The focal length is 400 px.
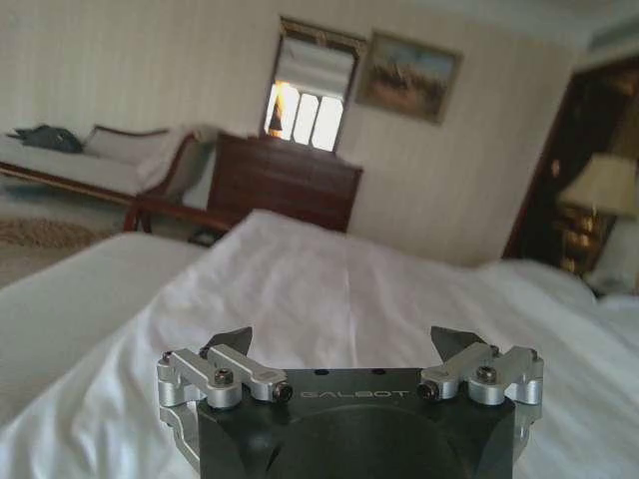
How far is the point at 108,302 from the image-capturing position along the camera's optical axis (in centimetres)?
104.0

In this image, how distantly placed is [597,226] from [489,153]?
1.39 metres

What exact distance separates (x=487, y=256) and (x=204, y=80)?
307.9cm

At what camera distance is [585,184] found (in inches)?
92.10

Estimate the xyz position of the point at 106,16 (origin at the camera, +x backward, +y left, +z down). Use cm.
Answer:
(-328.7, 182.1, -193.4)

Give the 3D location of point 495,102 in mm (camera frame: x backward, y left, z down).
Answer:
(-3479, -1543, -1273)

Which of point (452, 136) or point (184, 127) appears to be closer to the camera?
point (184, 127)

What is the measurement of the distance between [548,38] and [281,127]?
2431 millimetres

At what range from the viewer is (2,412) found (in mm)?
570

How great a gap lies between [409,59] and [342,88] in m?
0.63

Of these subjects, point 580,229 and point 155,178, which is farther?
point 155,178

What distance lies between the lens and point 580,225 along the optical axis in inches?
97.07

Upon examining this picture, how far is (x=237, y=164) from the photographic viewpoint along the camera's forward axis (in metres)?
3.14

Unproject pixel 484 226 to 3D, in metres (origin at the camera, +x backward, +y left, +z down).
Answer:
(-3.737, -1.547, -0.183)

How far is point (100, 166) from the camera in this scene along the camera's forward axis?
3034mm

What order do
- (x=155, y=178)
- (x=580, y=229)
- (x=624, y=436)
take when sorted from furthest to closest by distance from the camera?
1. (x=155, y=178)
2. (x=580, y=229)
3. (x=624, y=436)

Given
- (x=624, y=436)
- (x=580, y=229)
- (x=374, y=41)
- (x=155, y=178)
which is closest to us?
(x=624, y=436)

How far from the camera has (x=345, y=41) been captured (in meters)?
3.30

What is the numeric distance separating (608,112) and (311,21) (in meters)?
2.60

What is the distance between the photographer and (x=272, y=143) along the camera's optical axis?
10.273 feet

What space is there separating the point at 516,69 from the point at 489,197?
1127 millimetres

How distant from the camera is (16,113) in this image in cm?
344.4

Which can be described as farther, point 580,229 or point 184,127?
point 184,127
